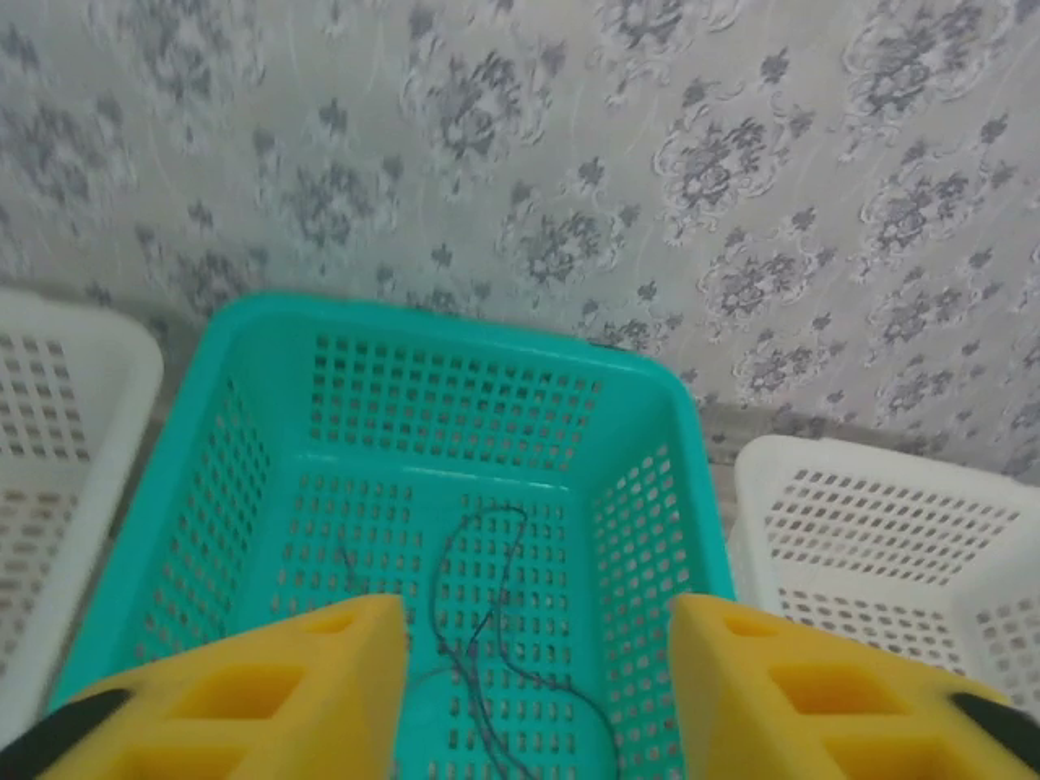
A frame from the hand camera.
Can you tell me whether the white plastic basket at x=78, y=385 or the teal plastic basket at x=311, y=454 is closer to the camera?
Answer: The white plastic basket
